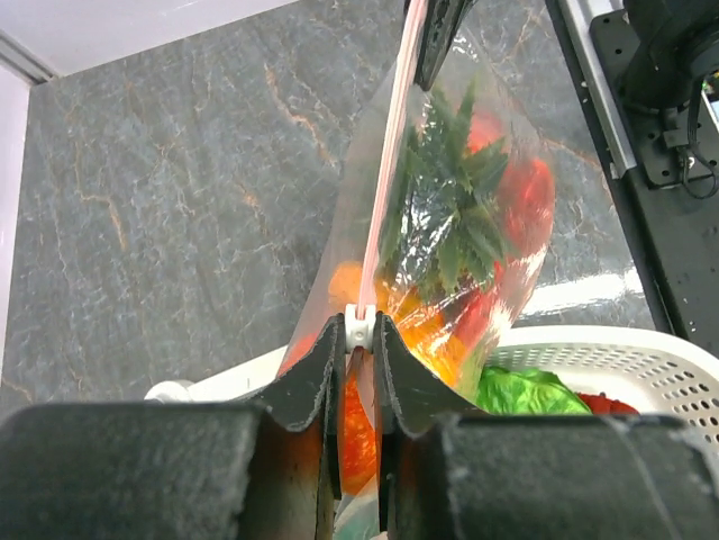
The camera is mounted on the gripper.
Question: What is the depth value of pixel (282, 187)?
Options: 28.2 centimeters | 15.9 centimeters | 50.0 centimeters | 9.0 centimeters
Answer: 50.0 centimeters

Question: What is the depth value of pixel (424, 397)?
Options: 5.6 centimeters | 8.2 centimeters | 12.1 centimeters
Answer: 8.2 centimeters

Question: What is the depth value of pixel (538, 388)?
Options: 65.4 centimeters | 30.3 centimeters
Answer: 30.3 centimeters

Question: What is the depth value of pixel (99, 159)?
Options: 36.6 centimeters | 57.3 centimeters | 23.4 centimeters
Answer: 57.3 centimeters

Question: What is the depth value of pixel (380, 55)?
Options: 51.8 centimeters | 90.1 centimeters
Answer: 51.8 centimeters

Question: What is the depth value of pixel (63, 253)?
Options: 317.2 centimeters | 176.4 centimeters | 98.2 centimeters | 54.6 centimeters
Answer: 54.6 centimeters

